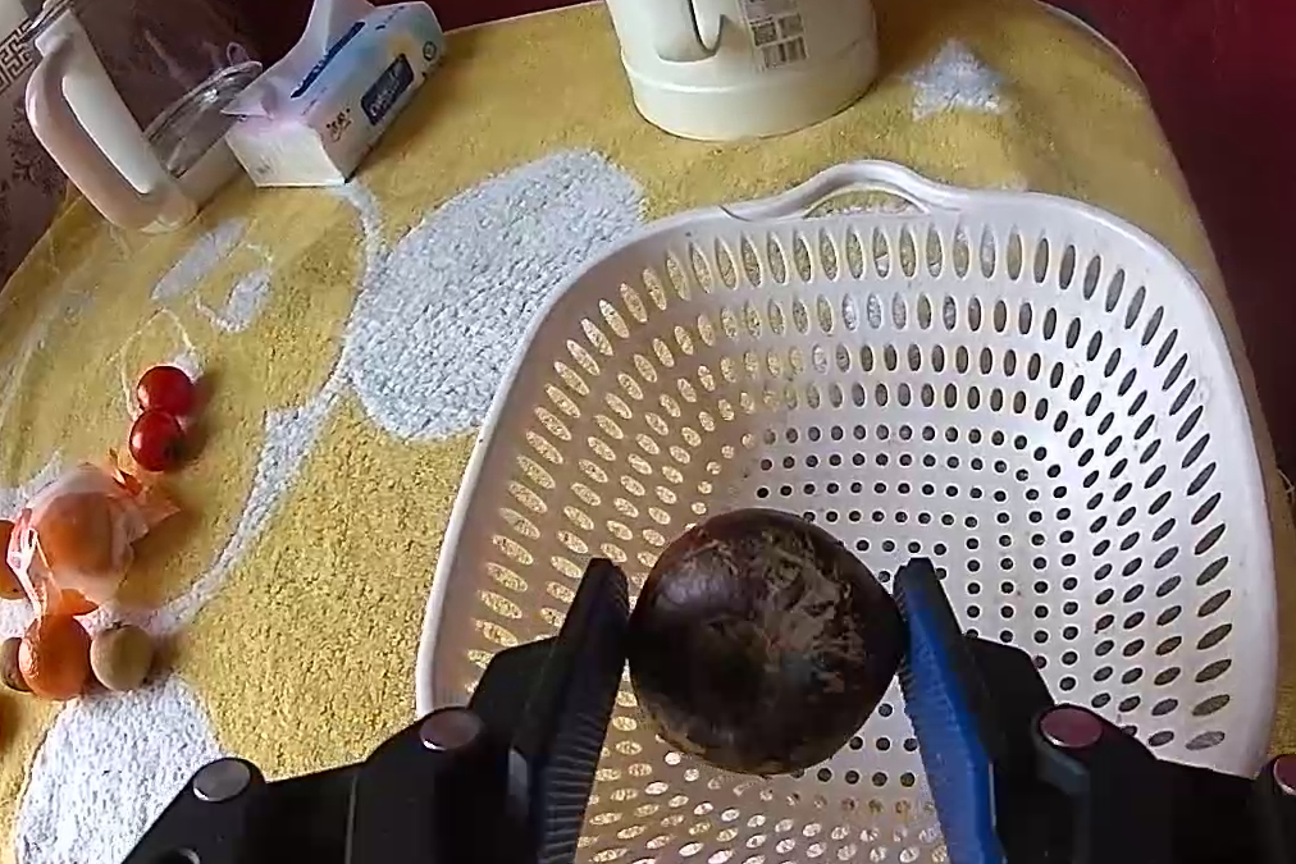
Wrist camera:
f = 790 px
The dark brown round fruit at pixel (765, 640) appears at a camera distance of 104mm.
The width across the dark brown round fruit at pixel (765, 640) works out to 38mm.
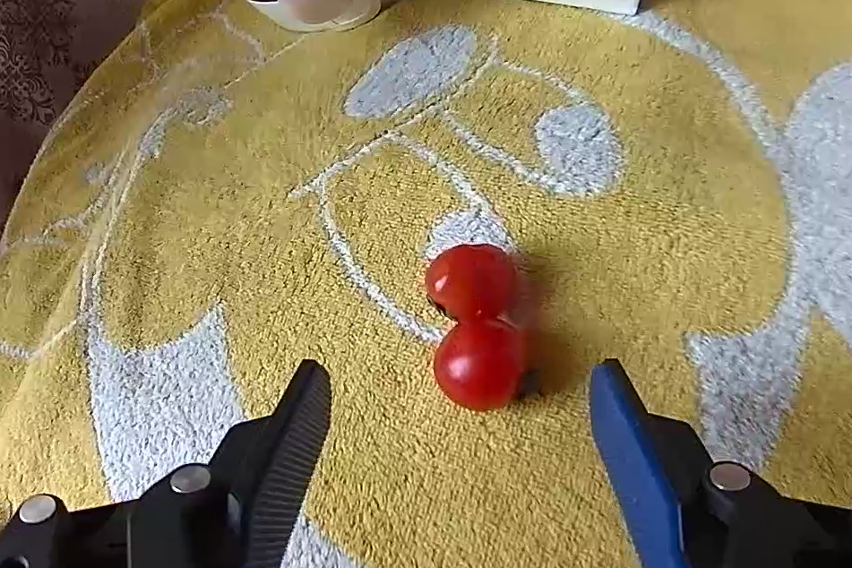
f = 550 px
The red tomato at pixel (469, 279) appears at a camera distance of 172mm.
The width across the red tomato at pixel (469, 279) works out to 30mm.
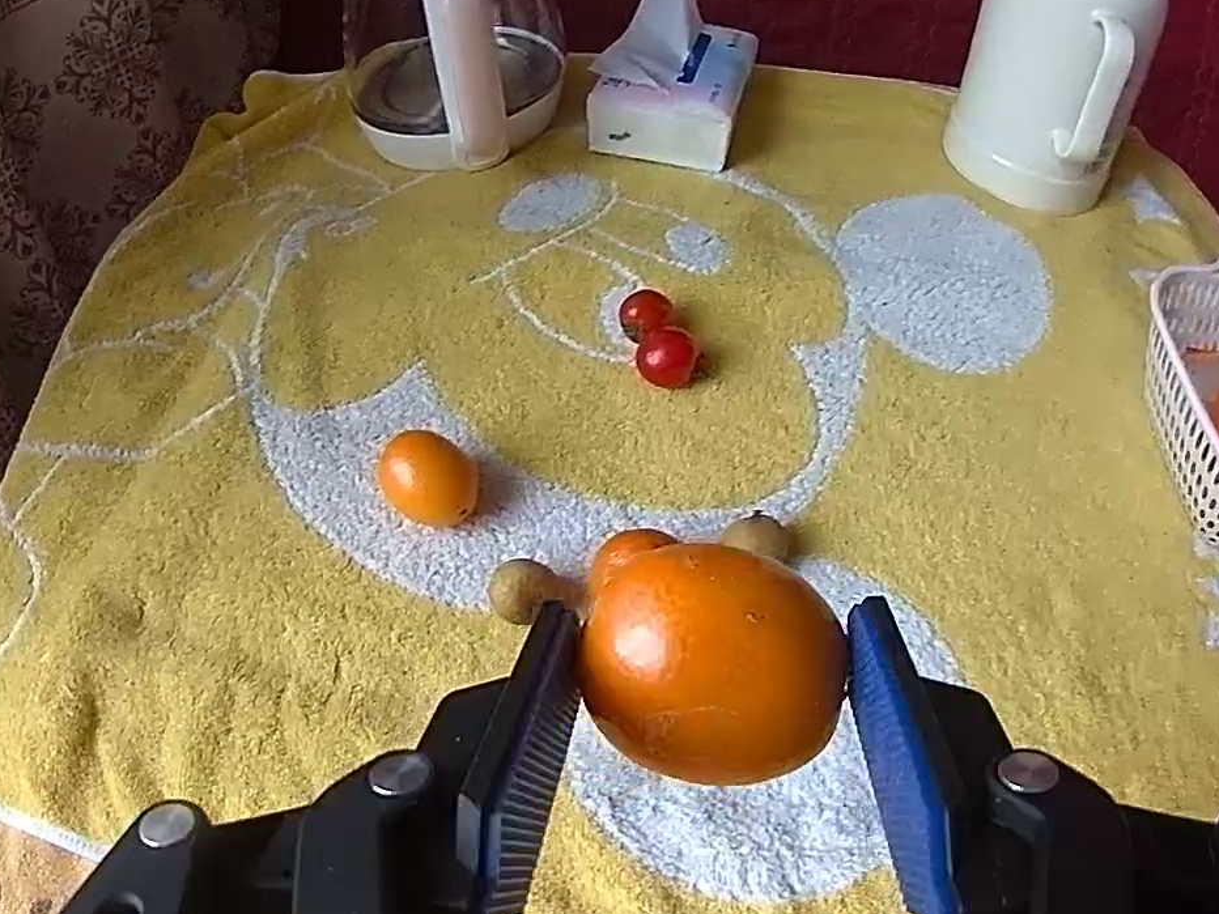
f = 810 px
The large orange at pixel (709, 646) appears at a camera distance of 104mm.
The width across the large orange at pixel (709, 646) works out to 38mm.
